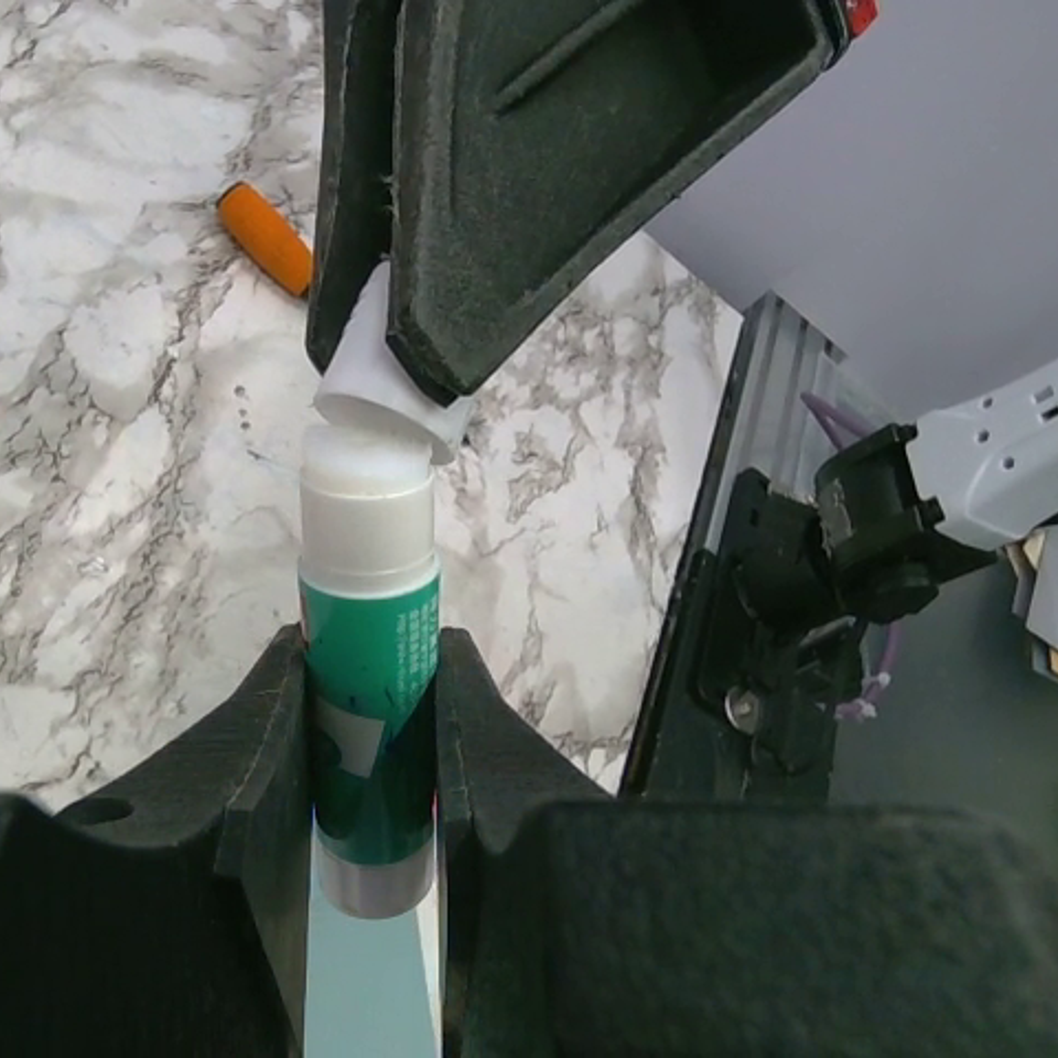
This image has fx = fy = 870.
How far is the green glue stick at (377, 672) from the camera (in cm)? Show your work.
Real size ≈ 1.7 cm
Edge pixels: (307, 672), (433, 672)
Size in the image = 433 − 307 = 126 px
Distance from the camera = focal length × real size / size in the image = 870 × 1.7 / 126 = 11.7 cm
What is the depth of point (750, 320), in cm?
71.7
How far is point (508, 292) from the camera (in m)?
0.107
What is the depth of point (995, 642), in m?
0.677
